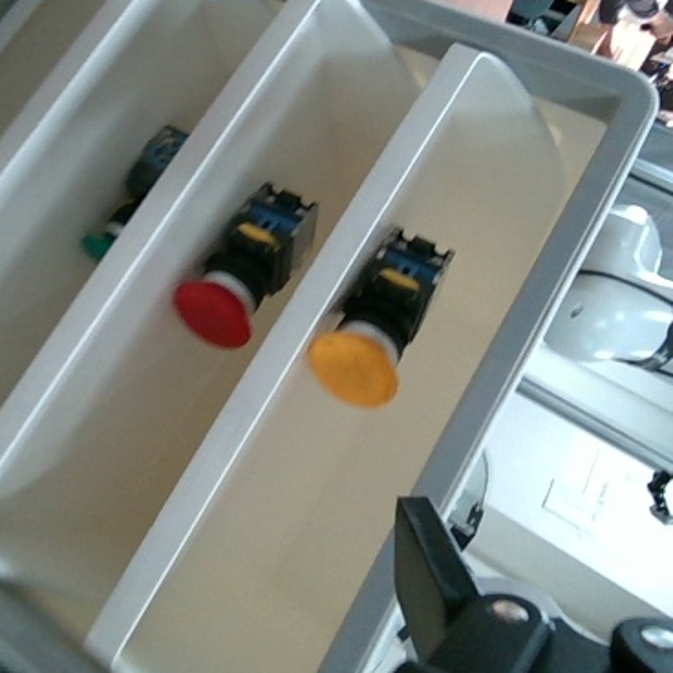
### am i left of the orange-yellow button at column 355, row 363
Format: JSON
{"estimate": true}

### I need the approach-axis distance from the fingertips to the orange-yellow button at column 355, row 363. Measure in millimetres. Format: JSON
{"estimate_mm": 115}

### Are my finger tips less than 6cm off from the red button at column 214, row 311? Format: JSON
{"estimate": false}

